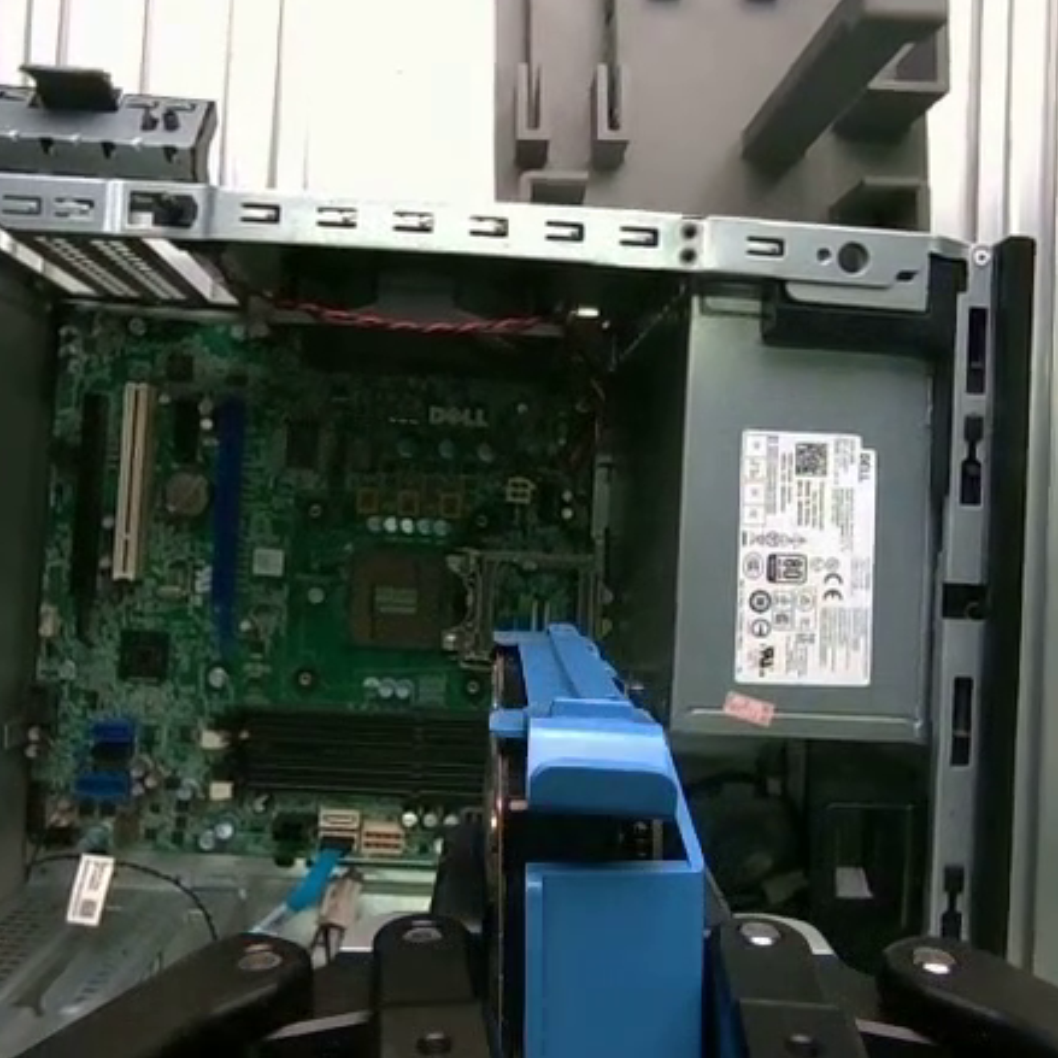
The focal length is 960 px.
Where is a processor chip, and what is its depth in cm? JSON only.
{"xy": [398, 594], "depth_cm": 42.5}
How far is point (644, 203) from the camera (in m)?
0.445
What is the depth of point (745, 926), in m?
0.113
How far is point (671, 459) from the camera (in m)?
0.308
